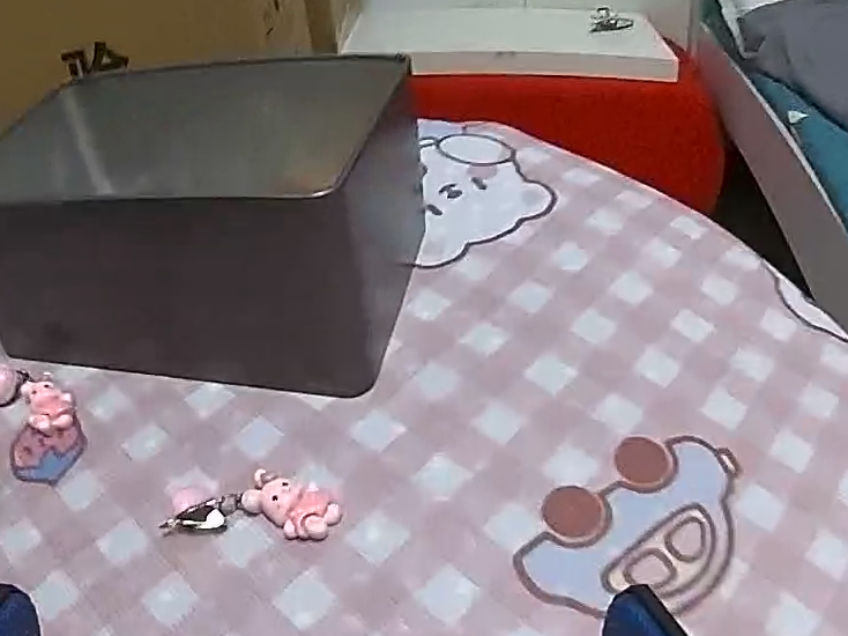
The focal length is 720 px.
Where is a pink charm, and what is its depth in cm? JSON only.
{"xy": [298, 509], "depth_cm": 18.2}
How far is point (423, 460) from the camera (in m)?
0.191
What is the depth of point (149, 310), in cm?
20.8
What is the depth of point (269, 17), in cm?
91.6
